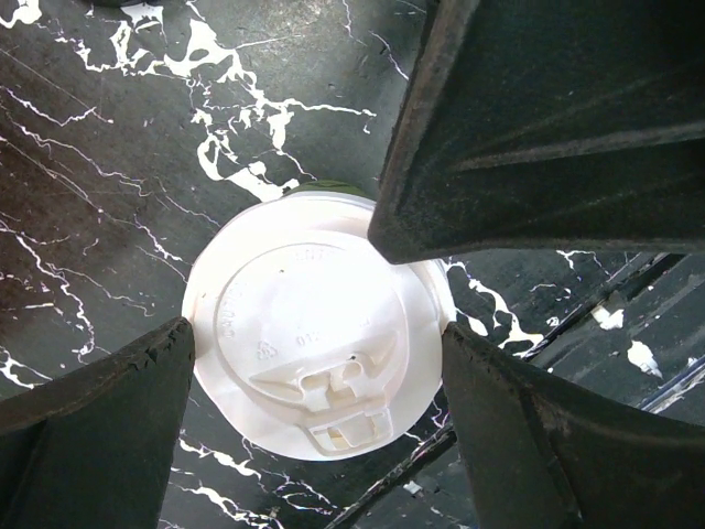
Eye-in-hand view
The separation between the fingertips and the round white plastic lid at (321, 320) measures 0.2 in.
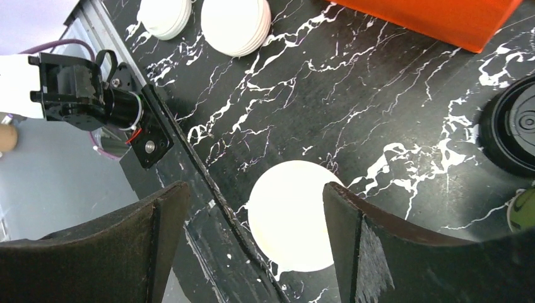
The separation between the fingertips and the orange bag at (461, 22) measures 9.3 in.
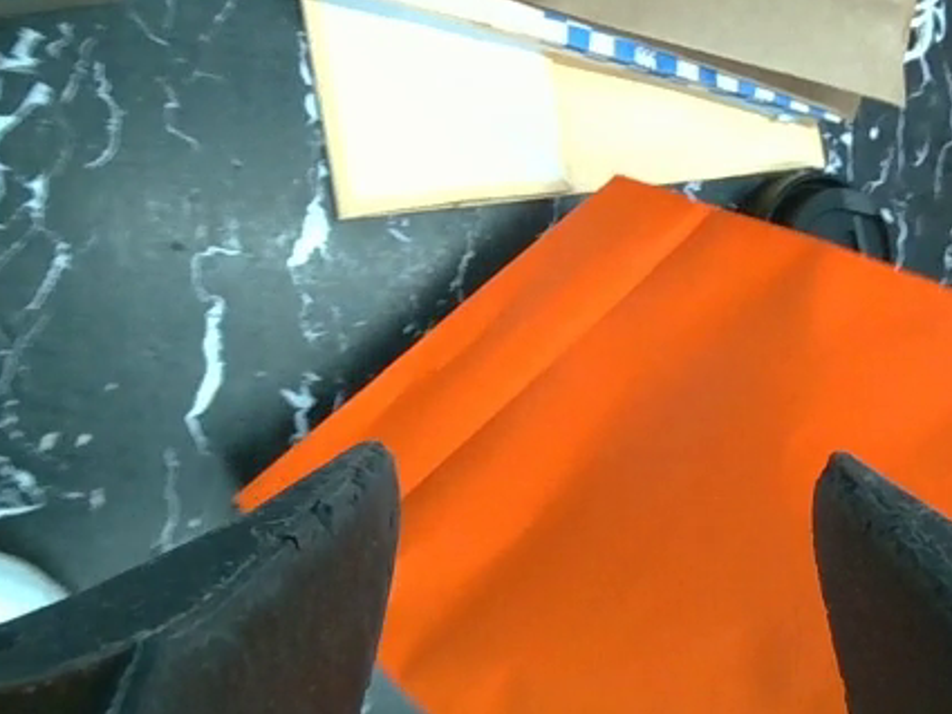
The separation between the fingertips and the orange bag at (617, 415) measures 6.0 in.
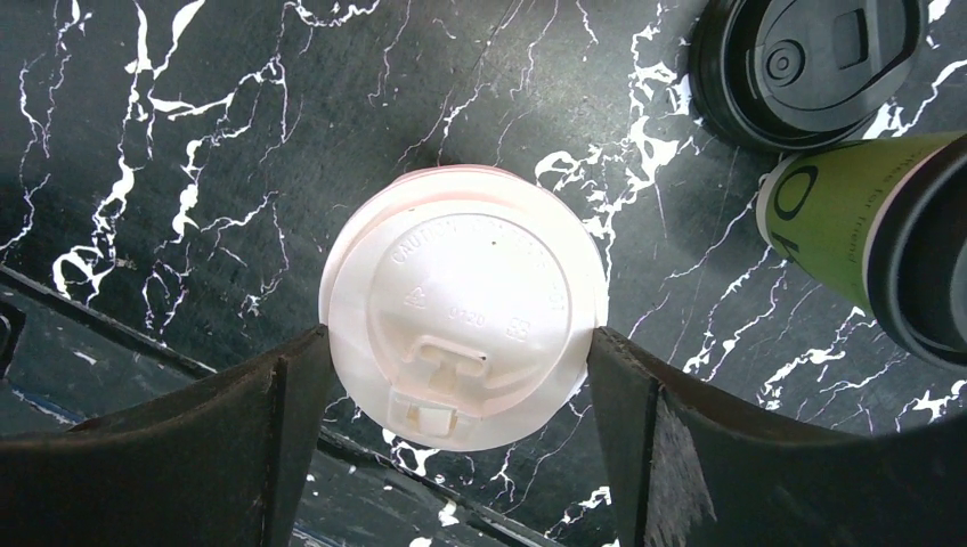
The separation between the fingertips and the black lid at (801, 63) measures 7.5 in.
